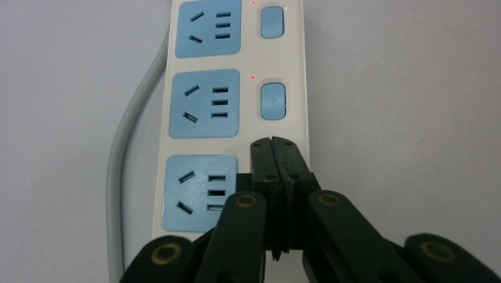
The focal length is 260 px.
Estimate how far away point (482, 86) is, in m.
0.135
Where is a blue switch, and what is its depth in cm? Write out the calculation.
Location: (272, 99)
Opposite edges: (260, 101), (285, 101)
Span in the image = 285 − 260 = 25 px
True span ≈ 1.2 cm
Distance from the camera = focal length × true span / span in the image = 260 × 1.2 / 25 = 12.5 cm
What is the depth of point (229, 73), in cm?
12.7
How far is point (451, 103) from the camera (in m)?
0.136
